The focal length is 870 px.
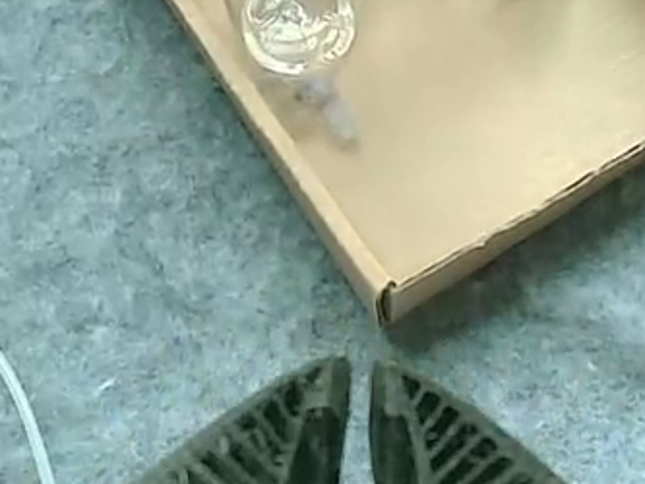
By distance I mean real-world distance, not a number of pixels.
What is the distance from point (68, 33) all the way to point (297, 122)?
0.081 m

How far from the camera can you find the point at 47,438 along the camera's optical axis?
254mm

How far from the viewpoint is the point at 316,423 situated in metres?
0.119

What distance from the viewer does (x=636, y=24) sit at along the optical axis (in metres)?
0.272

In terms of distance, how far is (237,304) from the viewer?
0.260 metres

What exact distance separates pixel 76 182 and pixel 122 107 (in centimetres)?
2.8

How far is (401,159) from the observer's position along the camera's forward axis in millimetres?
266

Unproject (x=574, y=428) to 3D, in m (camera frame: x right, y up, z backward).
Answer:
(0.071, -0.053, -0.242)

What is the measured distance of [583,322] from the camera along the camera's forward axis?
9.82 inches

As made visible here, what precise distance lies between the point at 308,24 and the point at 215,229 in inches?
2.64

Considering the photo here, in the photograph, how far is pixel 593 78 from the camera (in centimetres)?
26.8

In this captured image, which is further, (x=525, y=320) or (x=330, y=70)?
(x=330, y=70)

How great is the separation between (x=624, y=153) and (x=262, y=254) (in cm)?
10.9

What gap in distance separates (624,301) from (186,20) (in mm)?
148

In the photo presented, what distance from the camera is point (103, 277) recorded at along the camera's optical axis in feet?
0.872

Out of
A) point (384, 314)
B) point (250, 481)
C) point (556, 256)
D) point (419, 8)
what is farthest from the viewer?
point (419, 8)

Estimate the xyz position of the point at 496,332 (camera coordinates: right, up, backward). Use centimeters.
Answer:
(5.1, -2.6, -25.1)

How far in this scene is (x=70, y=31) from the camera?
28.9 centimetres

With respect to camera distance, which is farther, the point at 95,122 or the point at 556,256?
the point at 95,122

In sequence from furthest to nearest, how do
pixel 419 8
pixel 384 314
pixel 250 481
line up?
pixel 419 8 → pixel 384 314 → pixel 250 481

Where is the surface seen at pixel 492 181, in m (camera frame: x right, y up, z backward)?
(0.052, 0.019, -0.261)

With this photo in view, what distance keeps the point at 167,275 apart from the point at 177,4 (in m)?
0.078
